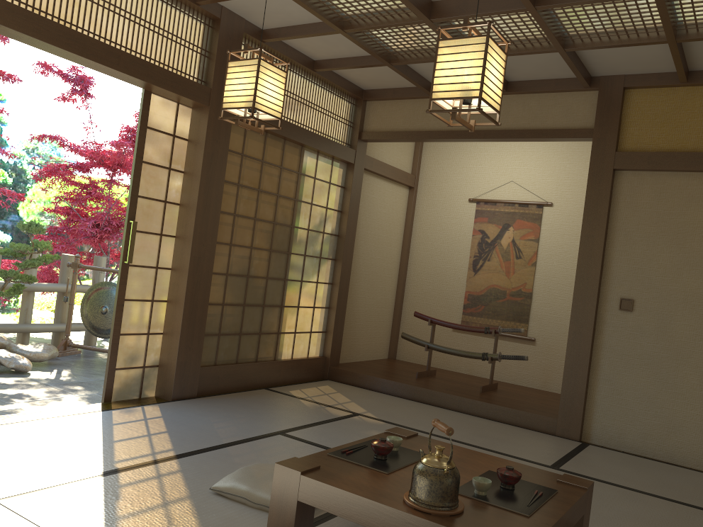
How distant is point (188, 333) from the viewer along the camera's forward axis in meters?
4.78

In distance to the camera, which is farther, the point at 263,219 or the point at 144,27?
the point at 263,219

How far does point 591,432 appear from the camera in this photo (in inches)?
200

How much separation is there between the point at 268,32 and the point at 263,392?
9.81ft

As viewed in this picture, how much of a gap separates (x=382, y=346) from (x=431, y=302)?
0.77 metres

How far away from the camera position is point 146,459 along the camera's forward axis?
3347 mm

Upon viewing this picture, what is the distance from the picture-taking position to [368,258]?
7001 mm

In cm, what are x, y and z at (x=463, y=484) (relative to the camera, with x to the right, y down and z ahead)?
(45, 89, 253)

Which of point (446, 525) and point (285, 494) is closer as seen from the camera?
point (446, 525)

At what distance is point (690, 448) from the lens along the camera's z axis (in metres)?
4.71

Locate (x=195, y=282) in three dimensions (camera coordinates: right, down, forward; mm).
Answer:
(-1189, 143, 4782)

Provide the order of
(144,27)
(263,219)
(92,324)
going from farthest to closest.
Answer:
1. (92,324)
2. (263,219)
3. (144,27)

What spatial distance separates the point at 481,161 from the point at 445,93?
489cm

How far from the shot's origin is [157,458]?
11.1ft

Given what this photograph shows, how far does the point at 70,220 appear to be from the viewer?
8.40 m

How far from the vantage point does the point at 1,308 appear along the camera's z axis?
9758mm

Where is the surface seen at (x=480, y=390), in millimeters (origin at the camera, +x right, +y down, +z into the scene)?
(1237, 1216, 6004)

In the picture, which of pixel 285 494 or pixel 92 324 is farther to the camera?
pixel 92 324

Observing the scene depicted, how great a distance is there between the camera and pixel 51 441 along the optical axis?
3.44m

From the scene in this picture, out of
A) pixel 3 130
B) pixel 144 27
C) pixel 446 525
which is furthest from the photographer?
pixel 3 130

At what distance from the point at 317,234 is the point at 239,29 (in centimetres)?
207

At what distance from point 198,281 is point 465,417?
253 cm

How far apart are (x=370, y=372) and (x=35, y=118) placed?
7076 millimetres
